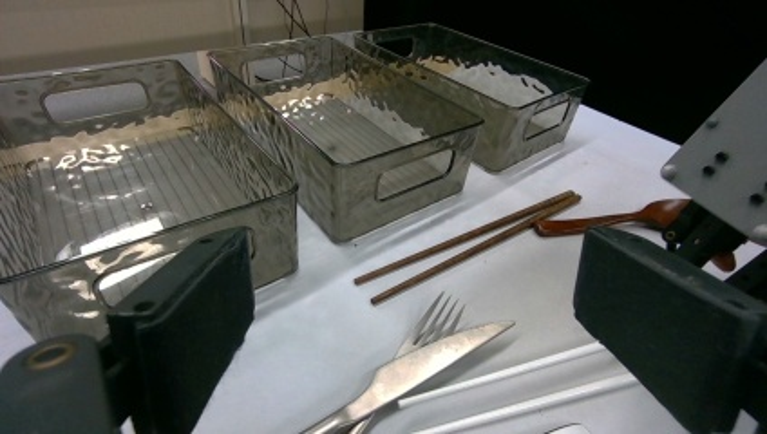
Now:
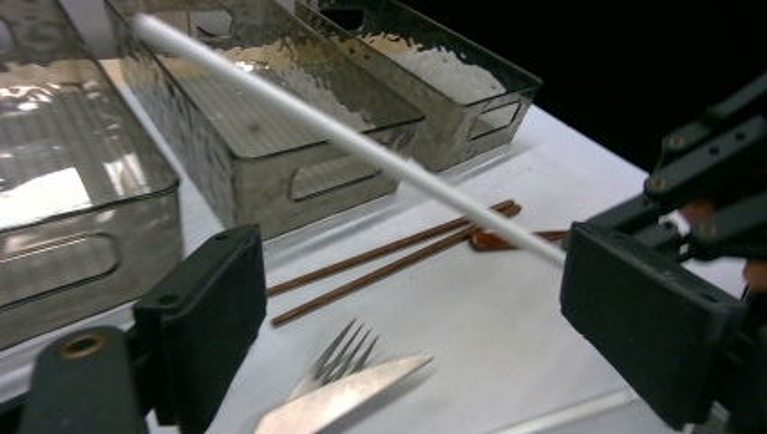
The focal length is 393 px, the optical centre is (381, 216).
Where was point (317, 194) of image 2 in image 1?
[397, 194]
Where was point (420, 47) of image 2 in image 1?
[467, 65]
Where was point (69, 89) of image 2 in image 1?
[185, 132]
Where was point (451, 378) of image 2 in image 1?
[533, 343]
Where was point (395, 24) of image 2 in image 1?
[441, 47]
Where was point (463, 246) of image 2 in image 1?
[530, 233]
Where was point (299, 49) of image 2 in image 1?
[363, 78]
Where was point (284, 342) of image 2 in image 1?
[384, 317]
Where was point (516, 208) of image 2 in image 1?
[576, 198]
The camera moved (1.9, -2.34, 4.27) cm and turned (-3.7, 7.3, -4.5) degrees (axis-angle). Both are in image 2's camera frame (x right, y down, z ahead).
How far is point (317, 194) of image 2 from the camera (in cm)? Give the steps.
In image 1: (397, 194)
Lens distortion: small
With the camera's turn undone = (397, 194) rotated by (3.7, -7.3, 4.5) degrees = (350, 168)
Parallax in x = 350 - 317 = 33 px
Pixels from centre = 350 - 381 = -31 px
Depth = (focal length * move right - pixels from centre * move ahead) / parallax = (393 * 1.9 - (-31) * 4.27) / 33 = (746.7 - (-132.37)) / 33 = 879.07 / 33 = 26.6 cm
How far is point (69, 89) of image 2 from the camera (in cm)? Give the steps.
In image 1: (185, 132)
Lens distortion: small
With the camera's turn undone = (185, 132) rotated by (3.7, -7.3, 4.5) degrees = (123, 79)
Parallax in x = 123 - 69 = 54 px
Pixels from centre = 123 - 381 = -258 px
Depth = (focal length * move right - pixels from centre * move ahead) / parallax = (393 * 1.9 - (-258) * 4.27) / 54 = (746.7 - (-1101.66)) / 54 = 1848.36 / 54 = 34.2 cm
